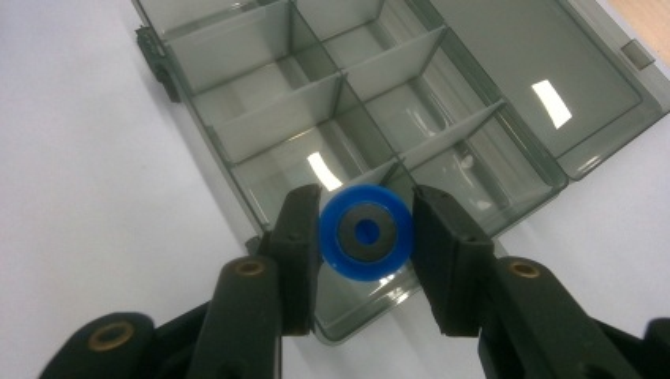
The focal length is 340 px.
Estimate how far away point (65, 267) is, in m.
0.157
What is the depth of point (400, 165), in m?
0.147
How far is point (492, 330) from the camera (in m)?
0.065
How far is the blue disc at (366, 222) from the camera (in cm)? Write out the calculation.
Physical span ≈ 2.4 cm
Opposite edges: (366, 185), (366, 280)
Apparent span = 280 − 185 = 95 px
Depth = focal length × physical span / apparent span = 340 × 2.4 / 95 = 8.6 cm
